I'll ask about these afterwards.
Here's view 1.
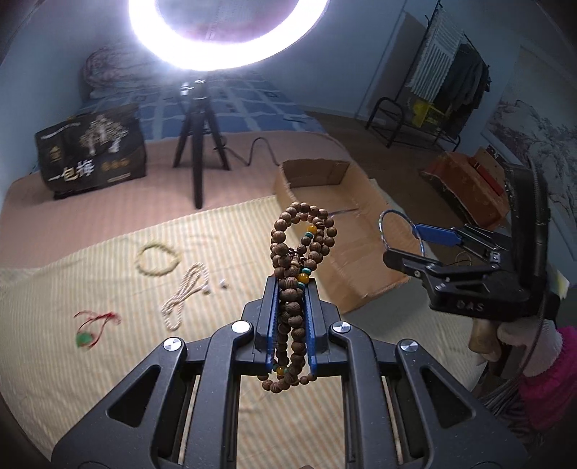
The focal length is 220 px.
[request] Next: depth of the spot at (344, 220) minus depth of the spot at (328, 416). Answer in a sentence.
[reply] The distance from the camera to the spot at (344, 220) exceeds that to the spot at (328, 416) by 20.8 centimeters.
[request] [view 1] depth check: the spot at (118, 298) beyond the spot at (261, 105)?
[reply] No.
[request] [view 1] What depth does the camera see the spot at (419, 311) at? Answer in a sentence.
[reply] The distance from the camera to the spot at (419, 311) is 30.8 centimeters.
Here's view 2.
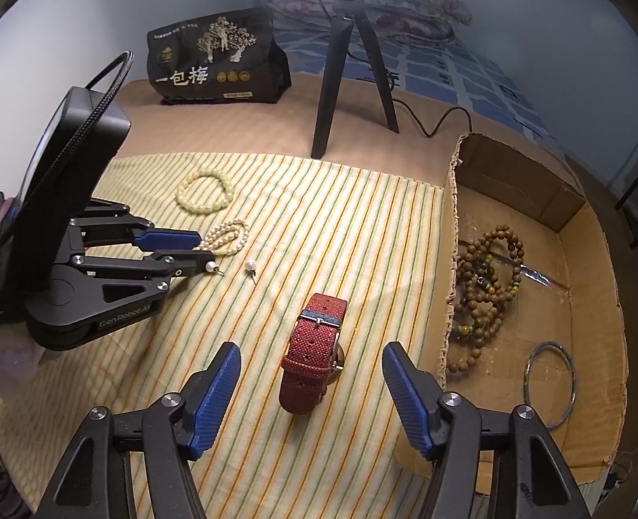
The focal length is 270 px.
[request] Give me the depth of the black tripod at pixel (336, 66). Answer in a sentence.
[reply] From the look of it, the black tripod at pixel (336, 66) is 21.1 centimeters from the camera.
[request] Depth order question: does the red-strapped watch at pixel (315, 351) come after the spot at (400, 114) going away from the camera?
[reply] No.
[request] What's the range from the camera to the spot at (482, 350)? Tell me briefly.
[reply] The spot at (482, 350) sits 15.1 centimeters from the camera.
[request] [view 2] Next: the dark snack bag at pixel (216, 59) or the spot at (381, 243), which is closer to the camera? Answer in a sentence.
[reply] Comparing the dark snack bag at pixel (216, 59) with the spot at (381, 243), the nearer to the camera is the spot at (381, 243).
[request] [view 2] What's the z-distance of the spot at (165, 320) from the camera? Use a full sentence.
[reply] The camera's distance to the spot at (165, 320) comes out to 16.4 centimeters.
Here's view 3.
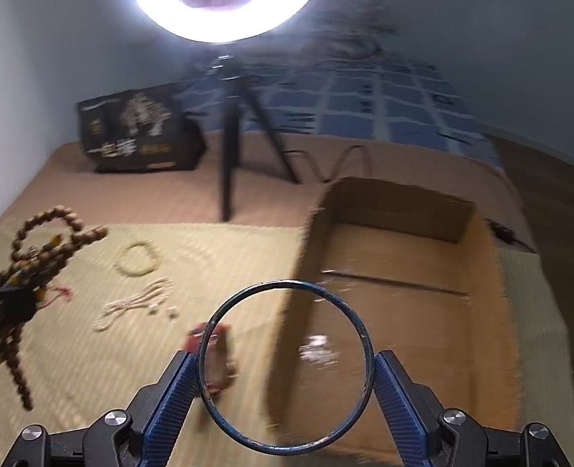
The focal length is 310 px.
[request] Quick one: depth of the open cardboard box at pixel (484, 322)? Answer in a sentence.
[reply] The open cardboard box at pixel (484, 322) sits 22.4 centimeters from the camera.
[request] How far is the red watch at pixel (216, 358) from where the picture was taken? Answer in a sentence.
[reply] The z-distance from the camera to the red watch at pixel (216, 358) is 21.5 centimeters.
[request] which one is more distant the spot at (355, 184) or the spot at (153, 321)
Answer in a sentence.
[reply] Given the spot at (355, 184) and the spot at (153, 321), the farther one from the lens is the spot at (355, 184).
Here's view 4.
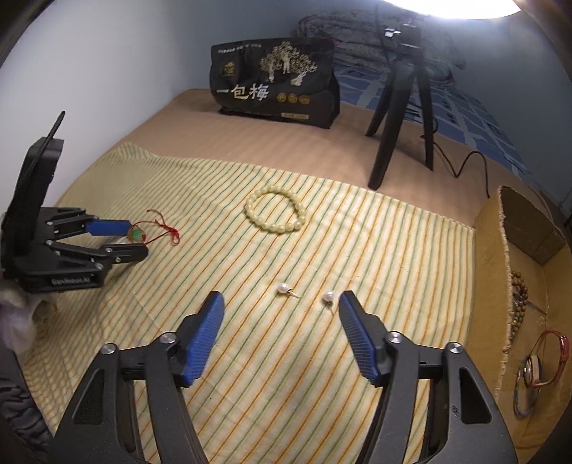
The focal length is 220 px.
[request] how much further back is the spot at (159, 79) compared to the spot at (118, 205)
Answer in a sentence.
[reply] The front-to-back separation from the spot at (118, 205) back to the spot at (159, 79) is 15.4 centimeters.
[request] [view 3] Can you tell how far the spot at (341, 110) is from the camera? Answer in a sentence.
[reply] In camera coordinates, the spot at (341, 110) has a depth of 67.2 centimeters.
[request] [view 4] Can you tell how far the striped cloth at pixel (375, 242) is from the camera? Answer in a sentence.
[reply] From the look of it, the striped cloth at pixel (375, 242) is 18.1 centimeters from the camera.
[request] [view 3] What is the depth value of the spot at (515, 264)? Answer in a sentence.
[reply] The image puts the spot at (515, 264) at a depth of 30.0 centimeters.
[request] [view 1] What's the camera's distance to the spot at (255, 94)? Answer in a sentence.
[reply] From the look of it, the spot at (255, 94) is 82.7 centimeters from the camera.
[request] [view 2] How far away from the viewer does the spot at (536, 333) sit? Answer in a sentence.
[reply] The distance from the camera to the spot at (536, 333) is 15.6 centimeters.
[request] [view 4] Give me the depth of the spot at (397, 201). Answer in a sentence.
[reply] Relative to the camera, the spot at (397, 201) sits at a depth of 20.6 centimeters.
